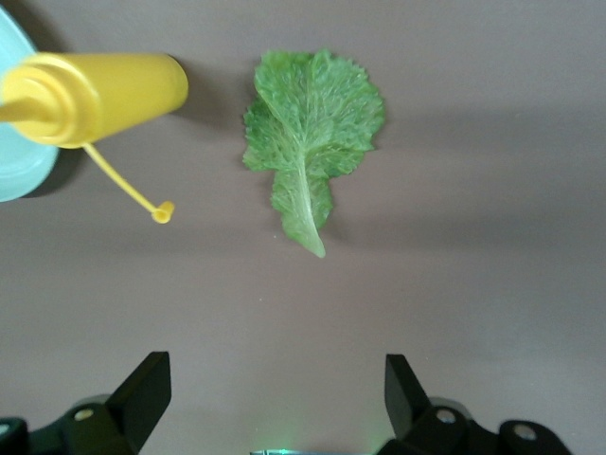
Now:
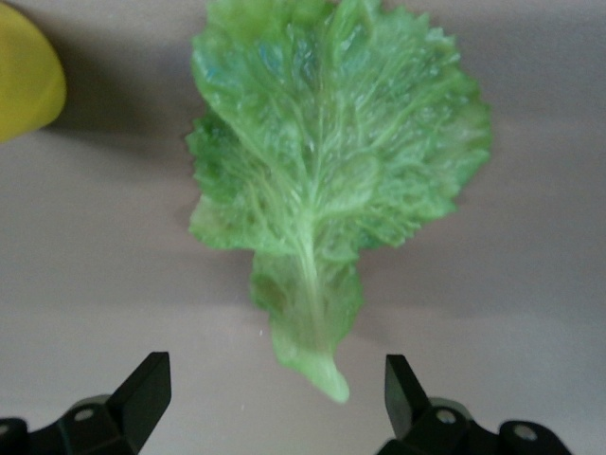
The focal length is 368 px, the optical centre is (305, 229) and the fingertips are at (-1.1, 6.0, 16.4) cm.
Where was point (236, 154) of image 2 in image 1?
[267, 124]
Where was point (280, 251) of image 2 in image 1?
[289, 168]
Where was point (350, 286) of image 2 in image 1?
[325, 195]
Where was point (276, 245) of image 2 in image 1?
[287, 165]
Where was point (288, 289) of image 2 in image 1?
[292, 192]
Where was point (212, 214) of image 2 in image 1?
[253, 155]
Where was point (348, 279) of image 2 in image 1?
[324, 191]
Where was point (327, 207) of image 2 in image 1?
[311, 144]
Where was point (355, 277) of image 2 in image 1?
[327, 190]
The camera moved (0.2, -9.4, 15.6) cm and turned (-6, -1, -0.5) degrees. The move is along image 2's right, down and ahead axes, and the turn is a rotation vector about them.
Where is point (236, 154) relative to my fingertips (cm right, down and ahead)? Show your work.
Match in image 1: (267, 124)
Lens distortion: small
Corrected for the turn = (267, 124) rotated by (6, 1, 0.5) degrees = (273, 81)
Shift in y = 81 - 154 = -73 px
Pixels from centre = 81 - 229 = -148 px
Depth = (focal length * move down - pixels from centre * move ahead) / shift = (368 * (-9.4) - (-148) * 15.6) / (-73) = (-3459.2 - (-2308.8)) / (-73) = -1150.4 / (-73) = 15.8 cm
Right of the camera = (x - centre x) * depth / focal length = (236 - 305) * 15.8 / 368 = -3.0 cm
Down from the camera = (y - centre y) * depth / focal length = (154 - 229) * 15.8 / 368 = -3.2 cm
From the fingertips = (right, down, depth) - fingertips = (-3.0, -3.2, 15.8) - (-1.1, 6.0, 16.4) = (-1.9, -9.2, -0.6) cm
Between the fingers? no
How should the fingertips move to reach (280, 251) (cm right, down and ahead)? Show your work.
Match in image 1: (289, 168)
Lens distortion: small
Corrected for the turn = (289, 168) rotated by (6, 1, 0.5) degrees = (296, 127)
Shift in y = 127 - 251 = -124 px
Pixels from centre = 127 - 229 = -102 px
Depth = (focal length * move down - pixels from centre * move ahead) / shift = (368 * (-9.4) - (-102) * 15.6) / (-124) = (-3459.2 - (-1591.2)) / (-124) = -1868 / (-124) = 15.1 cm
Right of the camera = (x - centre x) * depth / focal length = (280 - 305) * 15.1 / 368 = -1.0 cm
Down from the camera = (y - centre y) * depth / focal length = (251 - 229) * 15.1 / 368 = 0.9 cm
From the fingertips = (right, down, depth) - fingertips = (-1.0, 0.9, 15.1) - (-1.1, 6.0, 16.4) = (0.1, -5.1, -1.3) cm
Between the fingers? no
